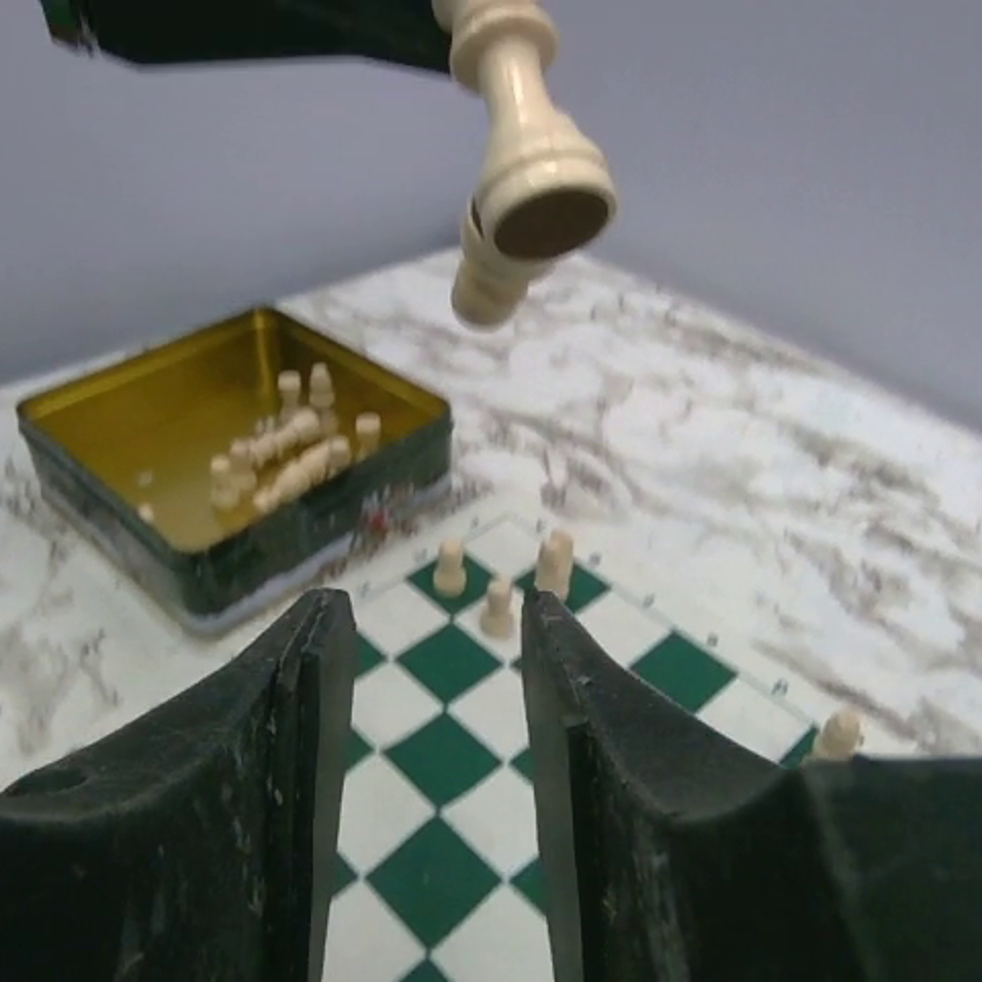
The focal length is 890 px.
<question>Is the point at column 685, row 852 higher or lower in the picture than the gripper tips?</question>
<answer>lower</answer>
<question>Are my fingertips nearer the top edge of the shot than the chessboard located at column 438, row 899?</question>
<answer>yes</answer>
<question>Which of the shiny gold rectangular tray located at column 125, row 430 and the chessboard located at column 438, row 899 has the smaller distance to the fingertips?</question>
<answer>chessboard</answer>
